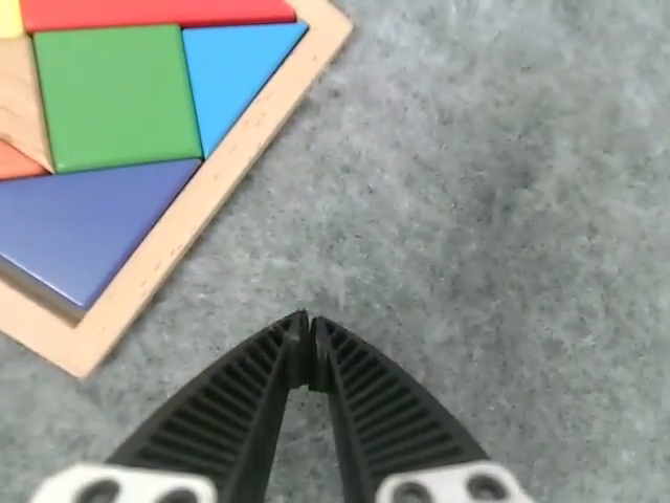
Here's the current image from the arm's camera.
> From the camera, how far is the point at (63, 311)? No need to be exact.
12 cm
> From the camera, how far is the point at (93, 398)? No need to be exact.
12 cm
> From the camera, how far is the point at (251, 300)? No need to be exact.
13 cm
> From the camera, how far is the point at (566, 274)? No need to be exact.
15 cm
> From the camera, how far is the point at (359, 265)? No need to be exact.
14 cm
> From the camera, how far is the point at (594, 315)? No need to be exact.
15 cm
